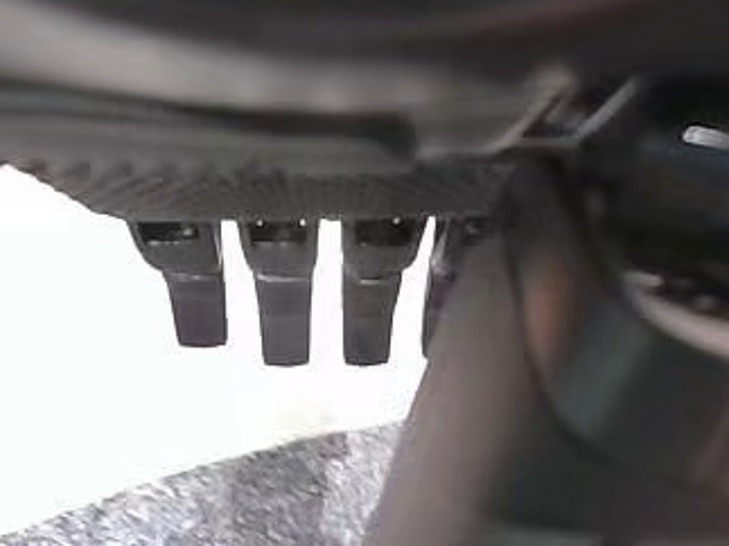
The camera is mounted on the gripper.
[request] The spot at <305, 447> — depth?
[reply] Looks like 0.532 meters.
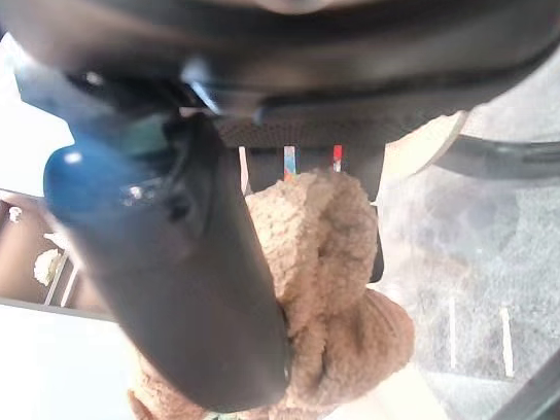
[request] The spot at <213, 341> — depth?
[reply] Looks like 0.073 meters.
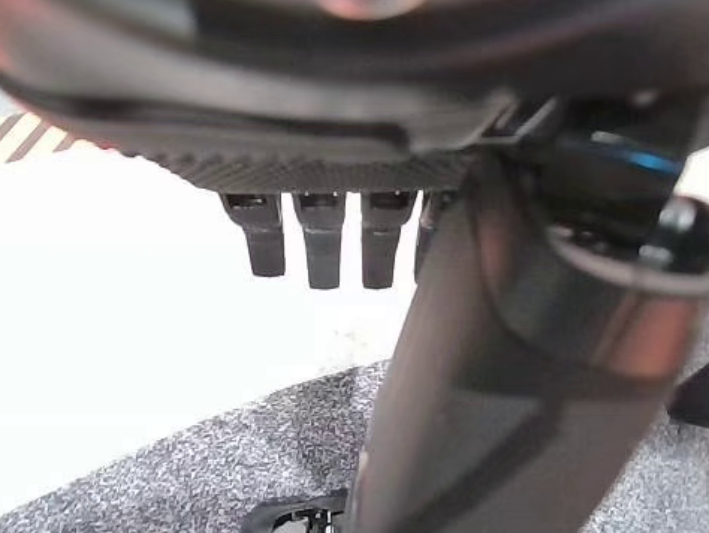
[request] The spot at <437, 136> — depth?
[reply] Looks like 0.064 meters.
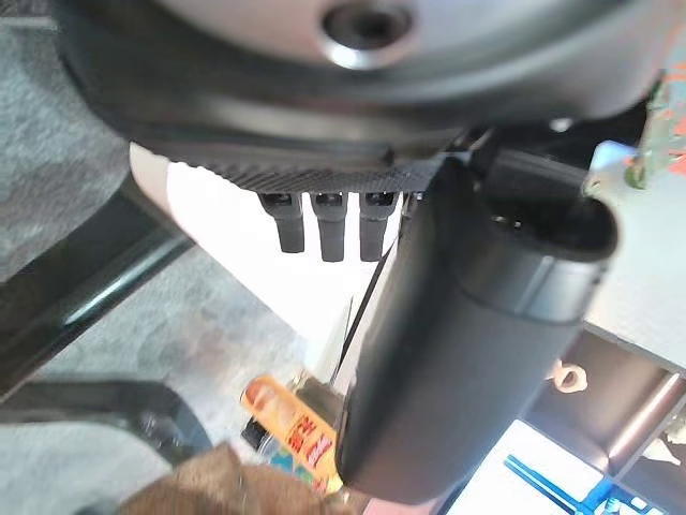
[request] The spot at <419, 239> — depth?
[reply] Looks like 0.071 meters.
